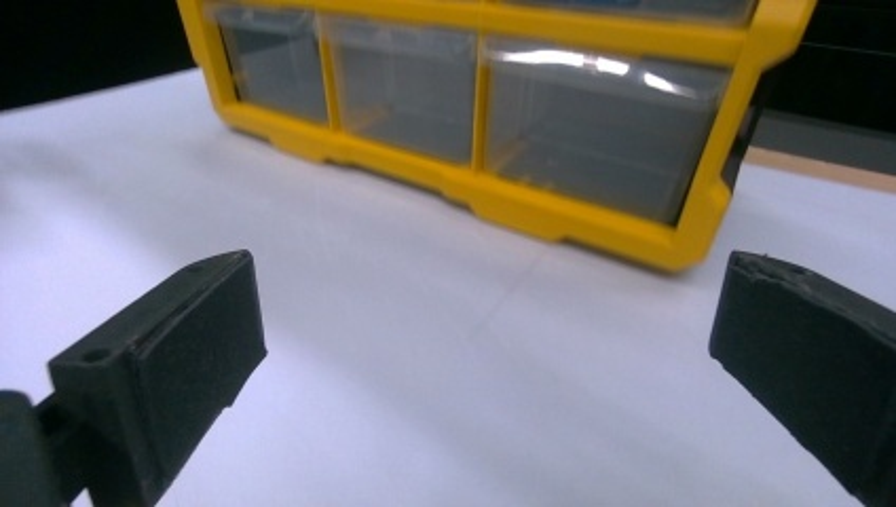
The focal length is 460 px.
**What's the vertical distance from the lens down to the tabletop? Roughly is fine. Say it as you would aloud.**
Sixteen centimetres.

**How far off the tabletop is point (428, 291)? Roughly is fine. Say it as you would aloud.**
Zero centimetres.

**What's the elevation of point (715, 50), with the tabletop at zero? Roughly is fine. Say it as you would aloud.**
Eleven centimetres.

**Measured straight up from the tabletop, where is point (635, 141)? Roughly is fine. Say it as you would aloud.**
Seven centimetres.

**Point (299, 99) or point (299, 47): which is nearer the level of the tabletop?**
Point (299, 99).

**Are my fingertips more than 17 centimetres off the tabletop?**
No.

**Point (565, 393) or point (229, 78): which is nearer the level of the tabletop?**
Point (565, 393).

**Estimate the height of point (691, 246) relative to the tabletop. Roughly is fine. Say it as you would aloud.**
Three centimetres.

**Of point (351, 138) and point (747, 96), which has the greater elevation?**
Point (747, 96).

